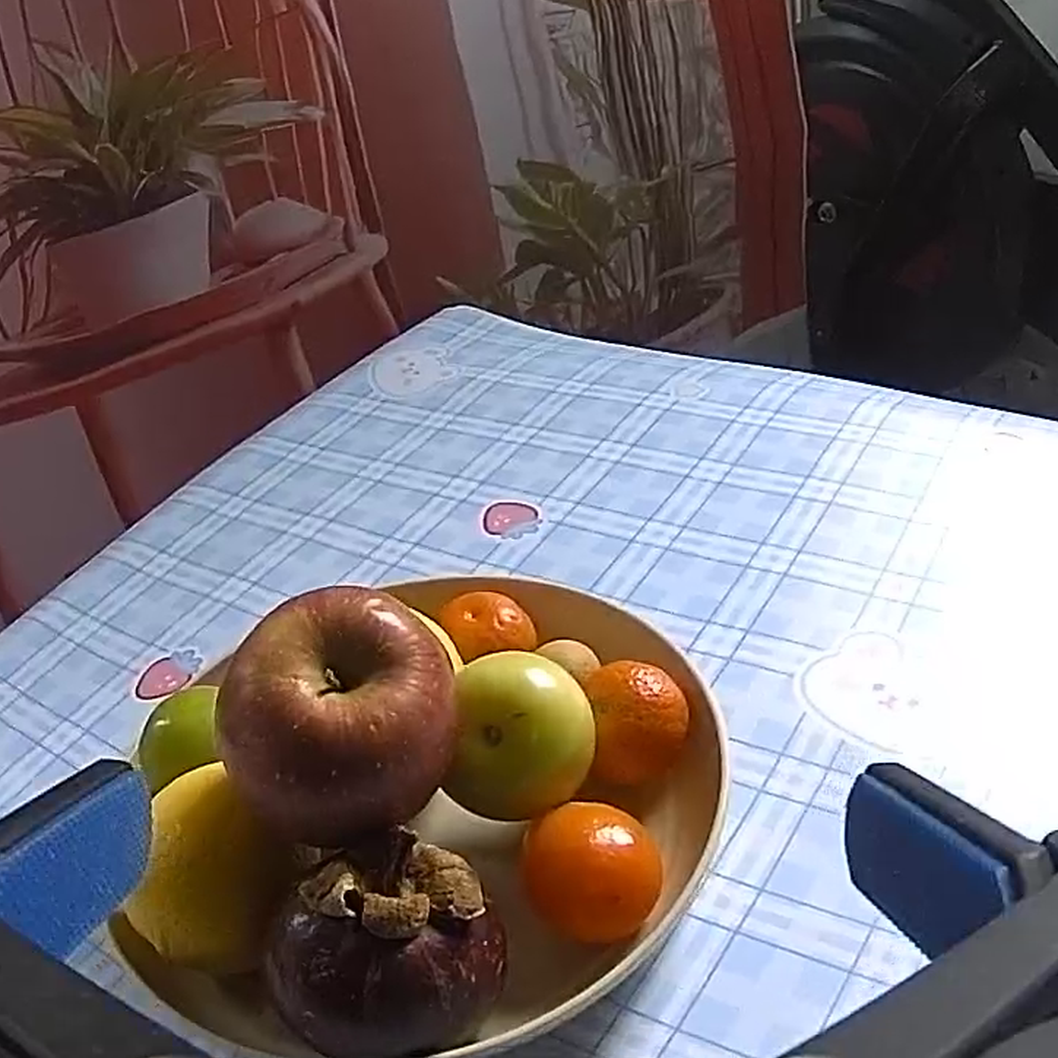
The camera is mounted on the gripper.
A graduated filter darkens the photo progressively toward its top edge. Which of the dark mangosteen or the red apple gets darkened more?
the red apple
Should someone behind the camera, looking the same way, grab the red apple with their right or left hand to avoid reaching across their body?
left
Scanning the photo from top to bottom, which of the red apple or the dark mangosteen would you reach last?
the dark mangosteen
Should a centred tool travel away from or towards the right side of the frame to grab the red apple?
away from
